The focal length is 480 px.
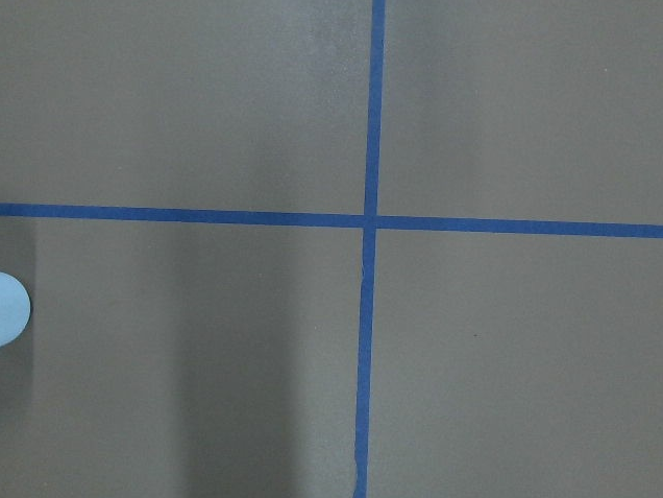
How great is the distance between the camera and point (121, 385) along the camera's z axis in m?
0.374

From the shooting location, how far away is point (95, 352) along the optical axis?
375 millimetres

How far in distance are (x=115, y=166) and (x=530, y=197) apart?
32.3 cm

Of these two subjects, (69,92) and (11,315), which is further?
(69,92)

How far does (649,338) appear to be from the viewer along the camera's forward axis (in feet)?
1.203

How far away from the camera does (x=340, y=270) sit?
37.2 cm

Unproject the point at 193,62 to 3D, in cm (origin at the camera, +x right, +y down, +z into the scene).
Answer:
(-10.8, -14.6, 37.6)

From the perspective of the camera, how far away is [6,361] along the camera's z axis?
1.235 feet

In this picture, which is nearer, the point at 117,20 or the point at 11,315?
the point at 11,315

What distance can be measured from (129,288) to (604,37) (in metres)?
0.416

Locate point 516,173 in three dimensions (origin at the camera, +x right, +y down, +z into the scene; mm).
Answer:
(142, -58, 370)

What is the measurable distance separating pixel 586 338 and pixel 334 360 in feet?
0.635

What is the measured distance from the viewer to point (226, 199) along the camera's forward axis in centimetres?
37.4

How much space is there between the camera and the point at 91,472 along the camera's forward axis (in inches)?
14.71

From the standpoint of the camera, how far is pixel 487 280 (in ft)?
1.212

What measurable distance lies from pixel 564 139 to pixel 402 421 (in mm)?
250

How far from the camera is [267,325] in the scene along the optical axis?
0.372 meters

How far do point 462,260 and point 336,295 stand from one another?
0.101m

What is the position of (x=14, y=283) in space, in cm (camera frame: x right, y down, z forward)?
(-24.2, 2.6, 36.6)

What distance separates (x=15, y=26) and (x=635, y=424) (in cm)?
57.5
